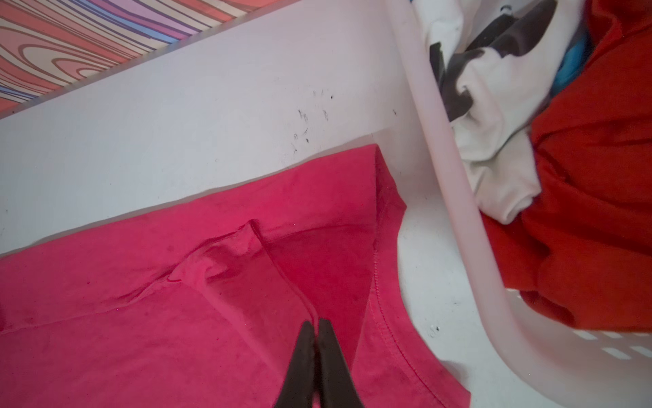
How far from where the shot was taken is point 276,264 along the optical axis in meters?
0.232

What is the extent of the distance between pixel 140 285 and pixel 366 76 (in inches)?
13.62

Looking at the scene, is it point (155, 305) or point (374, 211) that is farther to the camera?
point (155, 305)

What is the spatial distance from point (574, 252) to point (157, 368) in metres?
0.355

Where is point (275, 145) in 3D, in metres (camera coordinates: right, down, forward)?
(-0.048, -0.063, 0.268)

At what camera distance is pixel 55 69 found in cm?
36.0

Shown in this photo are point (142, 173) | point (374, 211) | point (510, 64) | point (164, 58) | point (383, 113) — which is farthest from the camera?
point (164, 58)

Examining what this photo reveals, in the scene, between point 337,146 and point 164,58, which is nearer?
point 337,146

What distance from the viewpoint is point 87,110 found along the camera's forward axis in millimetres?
355

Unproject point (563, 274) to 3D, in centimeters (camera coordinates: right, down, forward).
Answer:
(12.1, 3.3, 11.1)

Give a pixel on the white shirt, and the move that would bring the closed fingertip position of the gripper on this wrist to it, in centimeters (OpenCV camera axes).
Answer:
[493,117], offset (11.3, -10.1, 4.9)

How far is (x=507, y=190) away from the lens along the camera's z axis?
0.459 ft

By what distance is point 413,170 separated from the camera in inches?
8.89

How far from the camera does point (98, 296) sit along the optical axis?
0.909 ft

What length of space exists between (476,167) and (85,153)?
49.0cm

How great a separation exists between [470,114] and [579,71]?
0.063 meters

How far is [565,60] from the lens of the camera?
13.9 cm

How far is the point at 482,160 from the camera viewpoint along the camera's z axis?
0.165 metres
